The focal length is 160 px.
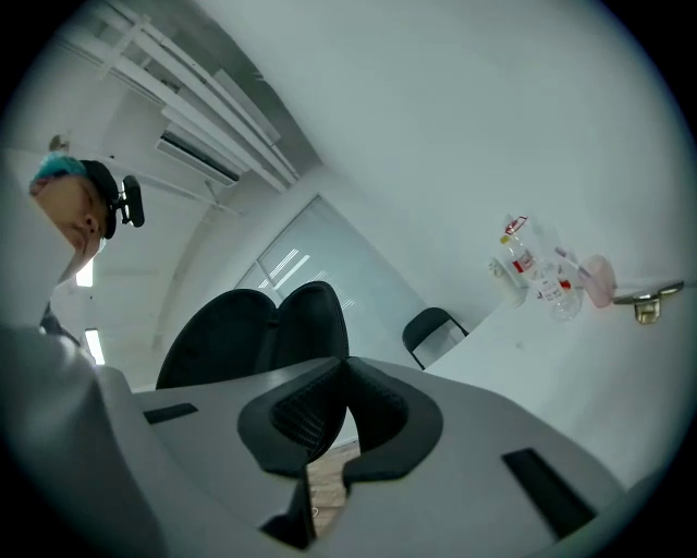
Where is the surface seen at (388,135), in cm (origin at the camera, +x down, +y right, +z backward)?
(-54.9, 16.6, -51.5)

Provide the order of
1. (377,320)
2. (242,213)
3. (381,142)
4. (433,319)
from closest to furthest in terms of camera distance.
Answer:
(381,142) → (433,319) → (377,320) → (242,213)

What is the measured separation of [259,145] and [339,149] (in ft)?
2.698

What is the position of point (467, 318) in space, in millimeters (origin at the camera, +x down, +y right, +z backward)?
(376, 1090, -1252)

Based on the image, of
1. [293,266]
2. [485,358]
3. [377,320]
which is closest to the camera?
[485,358]

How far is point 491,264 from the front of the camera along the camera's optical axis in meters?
0.474

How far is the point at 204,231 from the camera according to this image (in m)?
2.140

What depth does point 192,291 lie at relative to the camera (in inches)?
87.83

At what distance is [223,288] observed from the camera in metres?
2.032

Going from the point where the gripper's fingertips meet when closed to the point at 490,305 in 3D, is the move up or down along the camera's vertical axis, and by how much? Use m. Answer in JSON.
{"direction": "down", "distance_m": 0.116}

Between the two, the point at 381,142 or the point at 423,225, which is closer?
the point at 381,142

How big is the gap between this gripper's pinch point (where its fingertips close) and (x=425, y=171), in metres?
0.689

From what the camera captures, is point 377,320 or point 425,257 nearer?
point 425,257

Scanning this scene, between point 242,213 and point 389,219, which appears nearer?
point 389,219

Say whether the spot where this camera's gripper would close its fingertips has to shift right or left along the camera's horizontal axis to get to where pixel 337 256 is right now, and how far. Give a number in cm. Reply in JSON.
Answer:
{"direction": "left", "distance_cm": 7.9}

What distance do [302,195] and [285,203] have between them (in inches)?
9.00

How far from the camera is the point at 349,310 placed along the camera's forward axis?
61.69 inches

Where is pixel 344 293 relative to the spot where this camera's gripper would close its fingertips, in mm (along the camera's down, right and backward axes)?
(113, -3, -1481)

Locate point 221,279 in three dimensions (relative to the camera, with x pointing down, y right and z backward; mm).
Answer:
(42, -1788, -2049)

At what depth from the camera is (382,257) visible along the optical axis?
1.507 m

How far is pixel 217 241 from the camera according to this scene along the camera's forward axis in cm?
210.7

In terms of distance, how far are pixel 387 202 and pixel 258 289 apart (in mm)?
1709

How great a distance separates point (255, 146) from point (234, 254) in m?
1.404

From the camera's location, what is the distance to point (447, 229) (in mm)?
705

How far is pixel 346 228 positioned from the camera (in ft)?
5.310

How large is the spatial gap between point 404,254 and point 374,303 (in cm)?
53.2

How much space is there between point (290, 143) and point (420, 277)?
2.250m
